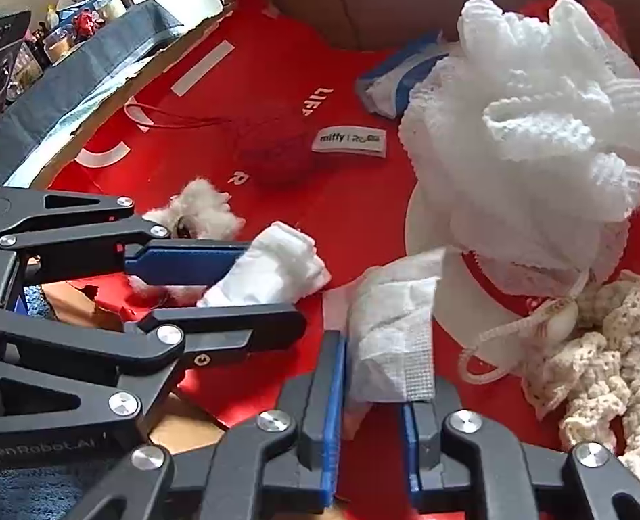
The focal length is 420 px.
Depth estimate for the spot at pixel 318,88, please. Around 0.269 m.
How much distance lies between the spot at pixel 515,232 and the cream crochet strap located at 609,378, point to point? Around 0.050 m.
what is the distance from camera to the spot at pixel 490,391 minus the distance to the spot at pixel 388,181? Around -0.069 m.
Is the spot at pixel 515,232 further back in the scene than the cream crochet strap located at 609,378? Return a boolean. True
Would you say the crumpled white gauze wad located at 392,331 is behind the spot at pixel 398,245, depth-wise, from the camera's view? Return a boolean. False
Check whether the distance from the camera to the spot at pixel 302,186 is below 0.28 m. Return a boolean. True
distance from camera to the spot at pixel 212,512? Around 0.057 m.
